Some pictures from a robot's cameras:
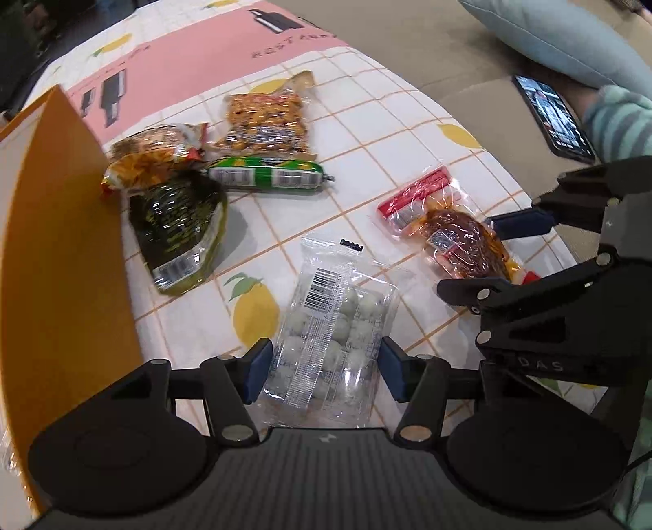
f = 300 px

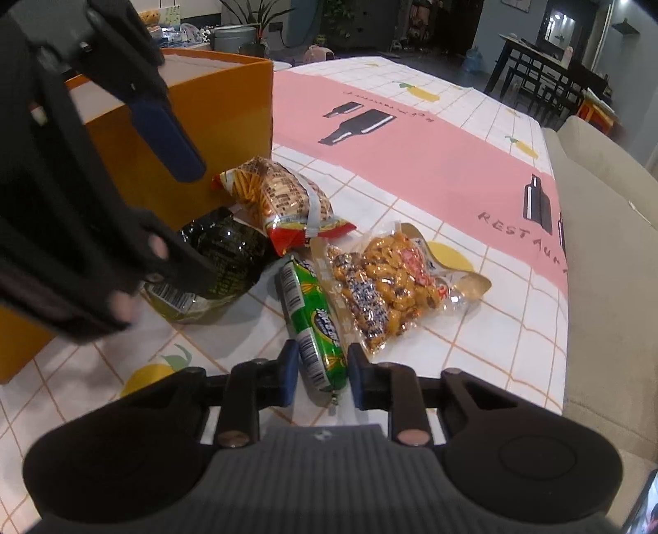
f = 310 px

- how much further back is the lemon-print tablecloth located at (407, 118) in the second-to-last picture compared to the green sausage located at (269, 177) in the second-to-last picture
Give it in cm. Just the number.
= 4.8
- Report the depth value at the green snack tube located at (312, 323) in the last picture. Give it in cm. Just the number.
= 15.8
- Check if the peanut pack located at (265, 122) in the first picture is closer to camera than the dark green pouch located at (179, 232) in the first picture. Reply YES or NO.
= NO
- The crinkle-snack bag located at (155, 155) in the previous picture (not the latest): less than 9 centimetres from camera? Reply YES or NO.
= NO
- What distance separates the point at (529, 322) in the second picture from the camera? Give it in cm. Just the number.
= 20.1
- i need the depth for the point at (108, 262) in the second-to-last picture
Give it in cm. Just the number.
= 15.9
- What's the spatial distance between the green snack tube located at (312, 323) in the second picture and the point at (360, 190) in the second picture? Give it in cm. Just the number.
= 16.3
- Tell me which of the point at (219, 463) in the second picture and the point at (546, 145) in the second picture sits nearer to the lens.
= point at (219, 463) in the second picture
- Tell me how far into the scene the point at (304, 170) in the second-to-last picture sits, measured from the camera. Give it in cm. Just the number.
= 19.0
